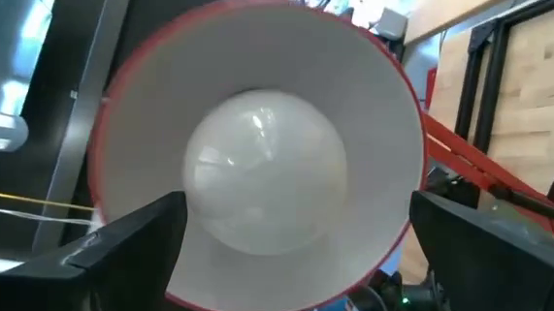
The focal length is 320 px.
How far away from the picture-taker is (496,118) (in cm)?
63.7

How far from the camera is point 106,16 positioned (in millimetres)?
2831

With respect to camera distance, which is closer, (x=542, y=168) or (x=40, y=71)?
(x=542, y=168)

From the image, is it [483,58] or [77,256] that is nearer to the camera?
[77,256]

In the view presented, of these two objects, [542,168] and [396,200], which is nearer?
[396,200]

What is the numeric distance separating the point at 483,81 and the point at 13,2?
2.736 metres

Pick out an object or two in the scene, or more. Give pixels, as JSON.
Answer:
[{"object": "red metal lamp shade", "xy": [381, 81]}, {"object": "round white glass lightbulb", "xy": [262, 172]}]

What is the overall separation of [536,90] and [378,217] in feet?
2.071

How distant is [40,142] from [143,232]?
10.804 ft

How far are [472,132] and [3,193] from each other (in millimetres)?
3331

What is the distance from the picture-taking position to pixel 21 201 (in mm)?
2604

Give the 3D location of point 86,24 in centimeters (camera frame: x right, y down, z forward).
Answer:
(-173.7, -119.4, 279.0)

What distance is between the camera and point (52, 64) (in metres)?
2.708

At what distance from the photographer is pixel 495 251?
0.236 ft

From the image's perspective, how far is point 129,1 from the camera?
2.899m

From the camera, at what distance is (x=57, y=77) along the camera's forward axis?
271.8 cm

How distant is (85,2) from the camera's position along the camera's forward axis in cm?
279.3

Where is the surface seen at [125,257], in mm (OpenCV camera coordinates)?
(-34, 23, 70)
